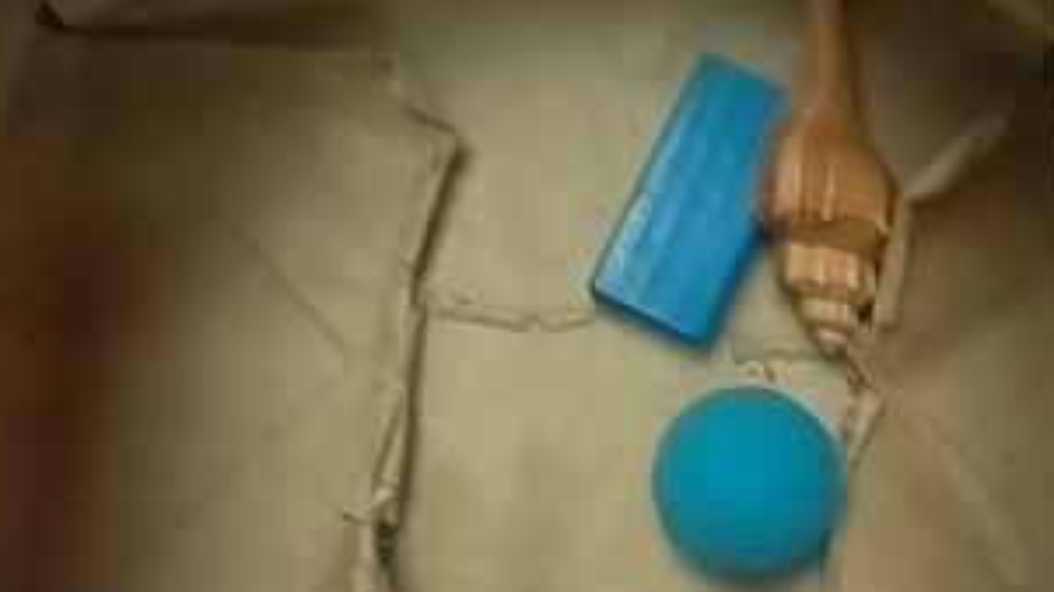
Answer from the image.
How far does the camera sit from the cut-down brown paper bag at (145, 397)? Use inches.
10.5 in or so.
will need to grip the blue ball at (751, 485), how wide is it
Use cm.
4.0 cm, roughly.
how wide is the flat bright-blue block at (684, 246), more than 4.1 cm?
no
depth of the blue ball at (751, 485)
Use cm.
I'd estimate 24.1 cm.
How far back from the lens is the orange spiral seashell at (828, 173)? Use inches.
That's 9.8 in.
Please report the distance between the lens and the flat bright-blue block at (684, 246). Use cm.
About 26.2 cm.
